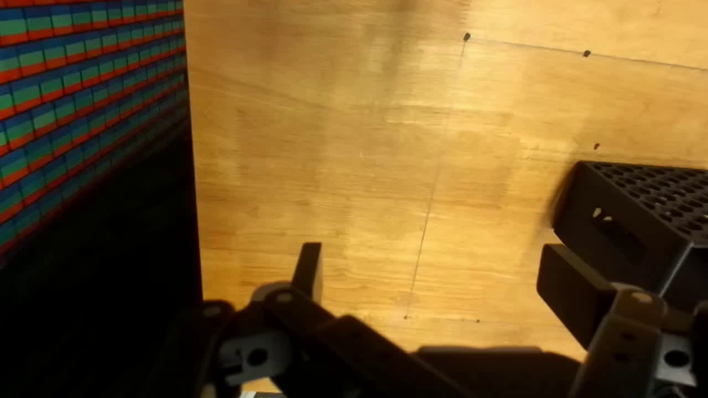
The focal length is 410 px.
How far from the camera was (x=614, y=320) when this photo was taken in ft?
0.317

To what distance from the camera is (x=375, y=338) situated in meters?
0.091

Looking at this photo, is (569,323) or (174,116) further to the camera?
(174,116)

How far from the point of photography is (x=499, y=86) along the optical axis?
0.347 metres

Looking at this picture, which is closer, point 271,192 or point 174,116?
point 271,192

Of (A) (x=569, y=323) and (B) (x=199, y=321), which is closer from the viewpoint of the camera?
(B) (x=199, y=321)

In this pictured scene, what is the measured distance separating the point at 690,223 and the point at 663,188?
6.1 cm

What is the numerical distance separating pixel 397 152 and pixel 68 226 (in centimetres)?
52.2

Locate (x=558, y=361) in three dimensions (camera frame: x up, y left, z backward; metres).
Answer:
(-0.036, -0.046, -0.092)

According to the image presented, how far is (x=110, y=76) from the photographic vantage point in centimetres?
69.6

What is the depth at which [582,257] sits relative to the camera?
0.372 metres

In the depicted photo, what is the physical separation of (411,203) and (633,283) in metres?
0.191

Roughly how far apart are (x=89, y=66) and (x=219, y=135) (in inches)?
17.20

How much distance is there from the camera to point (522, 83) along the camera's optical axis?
34.6 cm

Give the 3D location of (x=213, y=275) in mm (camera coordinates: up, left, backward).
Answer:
(-80, 154, -439)

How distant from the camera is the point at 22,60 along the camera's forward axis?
514 mm

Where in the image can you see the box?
(614,220)

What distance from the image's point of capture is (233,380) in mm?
110
